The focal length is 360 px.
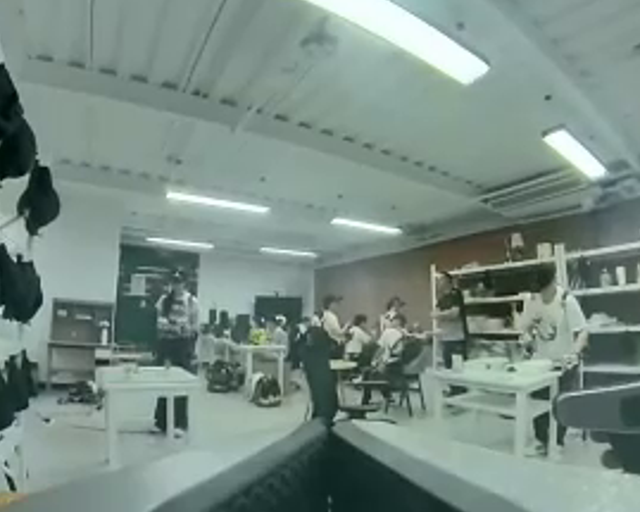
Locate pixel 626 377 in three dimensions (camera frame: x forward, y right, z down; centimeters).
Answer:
(297.0, 317.6, 127.5)

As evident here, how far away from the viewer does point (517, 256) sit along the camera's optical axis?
14.271 ft

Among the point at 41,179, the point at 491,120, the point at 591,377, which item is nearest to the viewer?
the point at 41,179

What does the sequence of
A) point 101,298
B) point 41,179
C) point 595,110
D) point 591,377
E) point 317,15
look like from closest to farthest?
point 41,179
point 317,15
point 595,110
point 591,377
point 101,298

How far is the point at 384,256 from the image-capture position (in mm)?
5210

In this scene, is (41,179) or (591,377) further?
(591,377)

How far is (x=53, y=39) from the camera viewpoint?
5.986 ft

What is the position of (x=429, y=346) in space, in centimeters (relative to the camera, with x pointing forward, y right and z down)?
(485.6, 153.4, 127.4)

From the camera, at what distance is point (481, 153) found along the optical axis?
354.7 cm

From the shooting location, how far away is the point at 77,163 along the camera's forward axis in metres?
3.720

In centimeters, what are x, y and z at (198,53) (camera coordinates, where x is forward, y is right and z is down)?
(214.5, -81.3, -135.7)

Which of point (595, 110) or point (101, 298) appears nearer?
point (595, 110)

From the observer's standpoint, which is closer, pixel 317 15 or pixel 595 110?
pixel 317 15

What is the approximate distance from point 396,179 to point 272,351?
2815 mm

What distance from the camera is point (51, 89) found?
2078 millimetres

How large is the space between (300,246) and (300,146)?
2.176m

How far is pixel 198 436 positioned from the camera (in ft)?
10.268

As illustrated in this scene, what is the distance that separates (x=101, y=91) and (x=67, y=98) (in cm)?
59.8

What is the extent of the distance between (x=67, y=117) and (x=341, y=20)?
2.596m

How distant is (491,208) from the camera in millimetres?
4463

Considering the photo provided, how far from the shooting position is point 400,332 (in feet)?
14.582

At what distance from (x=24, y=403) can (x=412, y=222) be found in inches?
190.27

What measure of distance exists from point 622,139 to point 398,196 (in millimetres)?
2785
